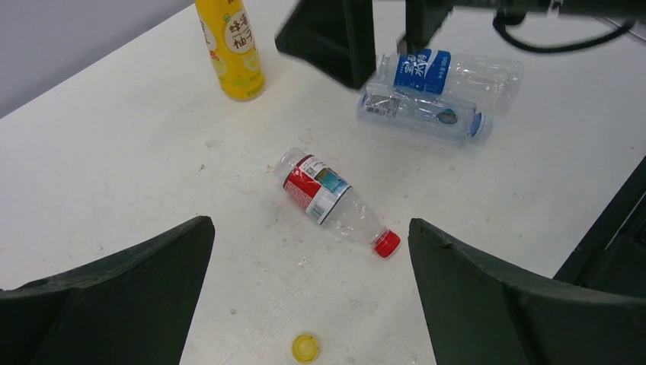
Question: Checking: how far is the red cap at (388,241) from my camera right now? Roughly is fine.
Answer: about 39 cm

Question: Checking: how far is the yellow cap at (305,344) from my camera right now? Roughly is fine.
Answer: about 37 cm

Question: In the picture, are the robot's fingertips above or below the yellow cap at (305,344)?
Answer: above

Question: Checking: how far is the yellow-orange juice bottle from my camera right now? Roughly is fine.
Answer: about 41 cm

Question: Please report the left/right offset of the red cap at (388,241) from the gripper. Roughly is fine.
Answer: 8 cm right

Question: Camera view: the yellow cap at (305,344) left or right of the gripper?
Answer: left

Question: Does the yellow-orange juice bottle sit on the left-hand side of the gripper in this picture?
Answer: yes

